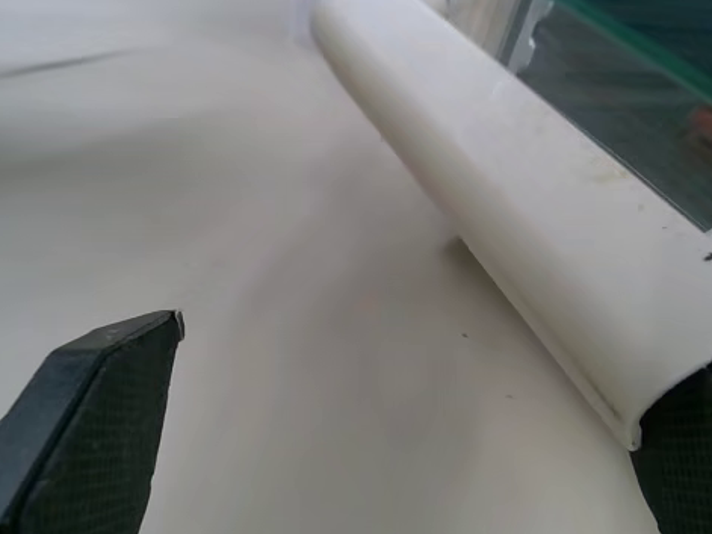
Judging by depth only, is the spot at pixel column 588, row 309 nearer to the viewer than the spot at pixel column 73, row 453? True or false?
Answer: false
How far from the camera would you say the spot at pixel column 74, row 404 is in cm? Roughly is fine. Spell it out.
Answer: six centimetres
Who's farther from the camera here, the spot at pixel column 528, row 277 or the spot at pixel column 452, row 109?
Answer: the spot at pixel column 452, row 109
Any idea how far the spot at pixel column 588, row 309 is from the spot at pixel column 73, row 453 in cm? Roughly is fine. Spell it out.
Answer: seven centimetres
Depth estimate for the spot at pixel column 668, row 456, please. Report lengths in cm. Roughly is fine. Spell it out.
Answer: seven centimetres
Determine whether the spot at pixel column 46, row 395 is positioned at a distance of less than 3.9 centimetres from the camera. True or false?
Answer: false
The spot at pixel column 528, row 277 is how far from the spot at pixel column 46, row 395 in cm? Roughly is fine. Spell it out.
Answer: eight centimetres
